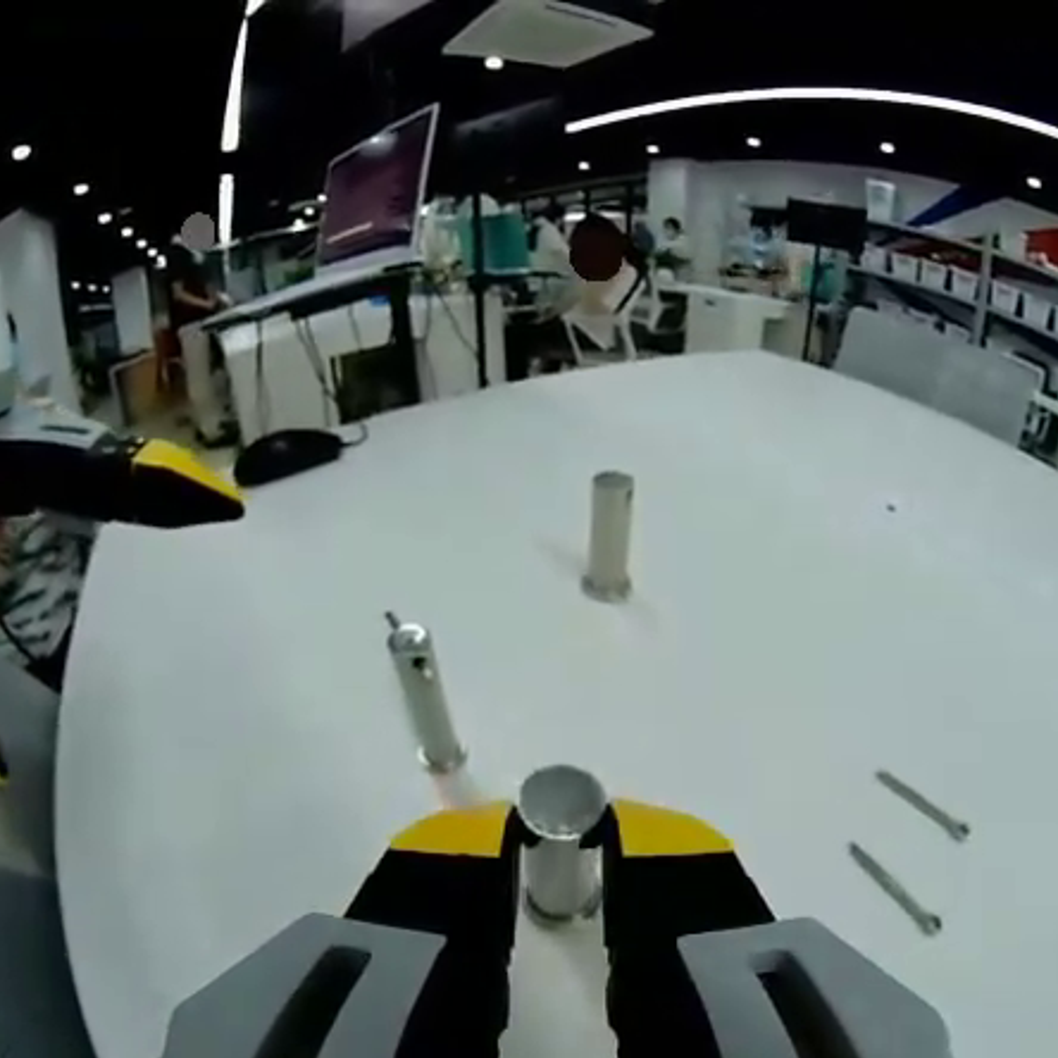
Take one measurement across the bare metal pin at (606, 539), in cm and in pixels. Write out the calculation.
Actual size: about 6.6 cm
Endpoints: (605, 599), (609, 470)
Size in the image = sqrt((609 - 605)^2 + (599 - 470)^2) = 129 px
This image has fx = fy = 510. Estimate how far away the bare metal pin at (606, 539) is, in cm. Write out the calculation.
Distance = focal length * actual size / size in the image = 510 * 6.6 / 129 = 26.1 cm
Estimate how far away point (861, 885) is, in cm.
12.8
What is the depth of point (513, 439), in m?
0.460
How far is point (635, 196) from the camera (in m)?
4.641
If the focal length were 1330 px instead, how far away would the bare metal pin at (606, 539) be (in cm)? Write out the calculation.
Distance = focal length * actual size / size in the image = 1330 * 6.6 / 129 = 68.0 cm
